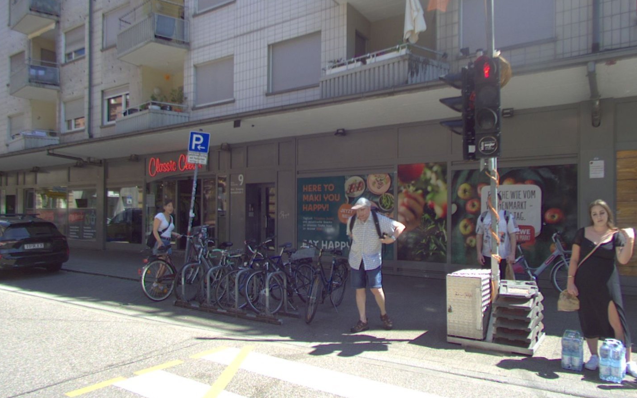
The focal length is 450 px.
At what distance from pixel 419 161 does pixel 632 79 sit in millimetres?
3984

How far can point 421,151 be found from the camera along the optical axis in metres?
9.88

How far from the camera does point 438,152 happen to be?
9672 millimetres

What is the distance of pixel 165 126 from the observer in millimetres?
12953

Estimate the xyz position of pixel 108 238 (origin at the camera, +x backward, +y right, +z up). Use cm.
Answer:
(-1670, -792, -147)

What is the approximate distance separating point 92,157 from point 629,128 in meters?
16.3

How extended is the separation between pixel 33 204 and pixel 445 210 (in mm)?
19439

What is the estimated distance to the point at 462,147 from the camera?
934 cm

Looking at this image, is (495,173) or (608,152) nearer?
(608,152)

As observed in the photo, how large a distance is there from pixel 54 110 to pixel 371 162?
16.3m

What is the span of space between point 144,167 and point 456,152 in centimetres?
1109

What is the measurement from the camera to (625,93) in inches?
290

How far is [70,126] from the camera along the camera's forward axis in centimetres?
1788

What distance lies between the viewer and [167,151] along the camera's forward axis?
14.8 meters

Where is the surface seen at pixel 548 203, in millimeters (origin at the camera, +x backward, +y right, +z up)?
(-8368, 4276, -88)

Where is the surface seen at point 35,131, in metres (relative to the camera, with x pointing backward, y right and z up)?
(-19.76, -12.60, 2.93)

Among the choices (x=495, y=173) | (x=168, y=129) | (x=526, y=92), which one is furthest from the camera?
(x=168, y=129)

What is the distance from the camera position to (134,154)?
1542cm

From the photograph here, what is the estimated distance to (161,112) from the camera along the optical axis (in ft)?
42.3

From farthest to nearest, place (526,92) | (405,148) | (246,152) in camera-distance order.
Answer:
(246,152)
(405,148)
(526,92)

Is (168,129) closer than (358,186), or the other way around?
(358,186)

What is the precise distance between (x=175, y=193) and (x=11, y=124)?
37.8 ft

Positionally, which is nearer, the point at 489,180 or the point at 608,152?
the point at 608,152
